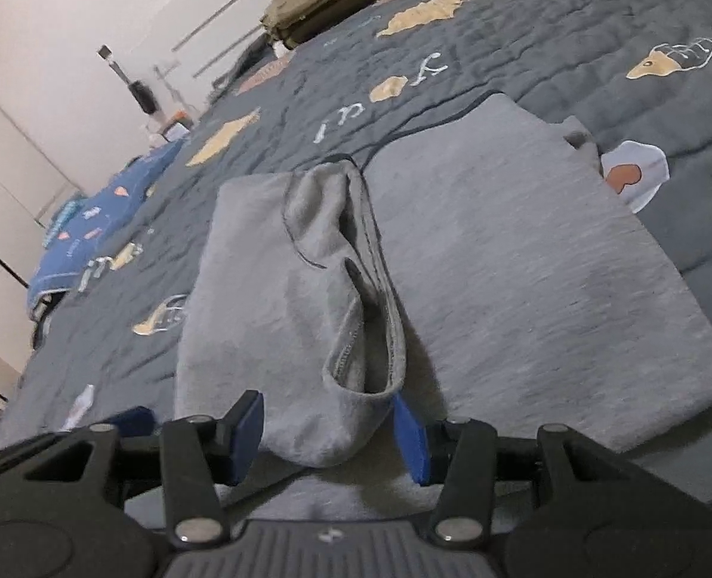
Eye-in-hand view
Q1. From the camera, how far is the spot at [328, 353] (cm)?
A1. 20.8 cm.

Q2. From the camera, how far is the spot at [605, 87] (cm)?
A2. 29.3 cm.

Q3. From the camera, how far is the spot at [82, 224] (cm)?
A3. 110.4 cm.

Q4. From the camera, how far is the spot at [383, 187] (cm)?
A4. 33.5 cm.

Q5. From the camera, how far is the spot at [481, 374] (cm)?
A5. 18.4 cm.

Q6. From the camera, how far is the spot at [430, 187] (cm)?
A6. 29.5 cm.

